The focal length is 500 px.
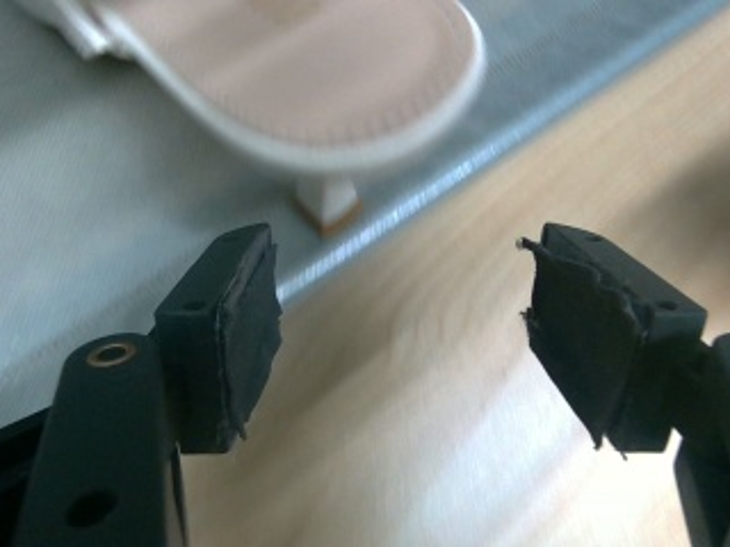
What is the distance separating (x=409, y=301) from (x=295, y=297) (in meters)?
0.035

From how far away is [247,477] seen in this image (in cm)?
13.7

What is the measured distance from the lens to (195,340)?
0.077 metres

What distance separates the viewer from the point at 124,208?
148mm

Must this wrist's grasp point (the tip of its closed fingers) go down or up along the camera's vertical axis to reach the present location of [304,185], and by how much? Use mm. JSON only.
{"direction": "up", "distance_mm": 22}

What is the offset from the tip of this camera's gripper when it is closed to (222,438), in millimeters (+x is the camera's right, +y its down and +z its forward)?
(-30, 32, -25)

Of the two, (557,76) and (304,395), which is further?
(557,76)

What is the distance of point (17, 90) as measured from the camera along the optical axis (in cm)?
15.4

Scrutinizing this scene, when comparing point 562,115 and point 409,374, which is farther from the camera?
point 562,115

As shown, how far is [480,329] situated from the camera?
0.154 m

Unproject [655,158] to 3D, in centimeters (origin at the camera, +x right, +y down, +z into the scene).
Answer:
(10.5, -4.1, 17.6)

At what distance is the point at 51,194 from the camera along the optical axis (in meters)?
0.147

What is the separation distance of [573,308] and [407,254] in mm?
69

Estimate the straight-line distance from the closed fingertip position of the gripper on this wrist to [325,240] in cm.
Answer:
4.7

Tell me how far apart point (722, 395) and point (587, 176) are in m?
0.119

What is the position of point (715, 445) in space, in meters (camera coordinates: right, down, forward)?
(0.049, 0.024, 0.068)

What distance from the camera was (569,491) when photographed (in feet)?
0.479

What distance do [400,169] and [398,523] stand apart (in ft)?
0.348

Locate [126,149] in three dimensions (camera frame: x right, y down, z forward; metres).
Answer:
(-0.073, -0.038, 0.153)

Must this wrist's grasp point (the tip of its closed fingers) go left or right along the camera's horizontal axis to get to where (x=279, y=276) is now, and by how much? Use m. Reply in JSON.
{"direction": "left", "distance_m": 0.031}

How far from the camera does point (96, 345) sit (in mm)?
76

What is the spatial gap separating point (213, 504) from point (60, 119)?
12.4 centimetres

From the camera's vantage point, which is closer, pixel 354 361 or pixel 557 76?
pixel 354 361

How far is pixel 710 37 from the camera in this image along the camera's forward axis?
191mm

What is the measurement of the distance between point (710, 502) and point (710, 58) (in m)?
0.189
